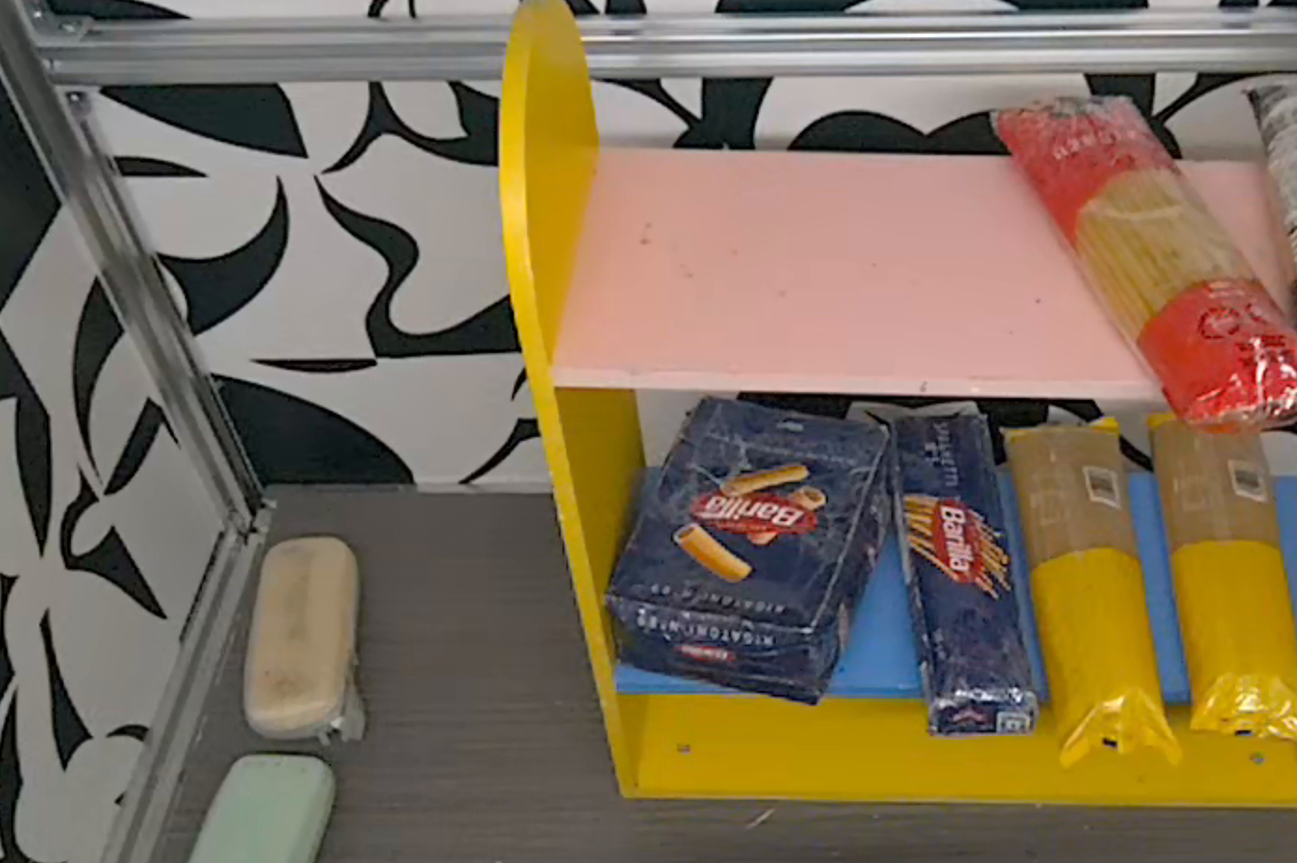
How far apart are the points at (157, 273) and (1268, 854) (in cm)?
94.3
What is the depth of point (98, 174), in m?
1.016
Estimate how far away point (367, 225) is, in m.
1.072
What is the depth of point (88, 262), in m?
1.056
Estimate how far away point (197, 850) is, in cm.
96.9
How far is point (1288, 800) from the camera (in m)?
1.035
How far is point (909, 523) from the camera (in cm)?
97.4
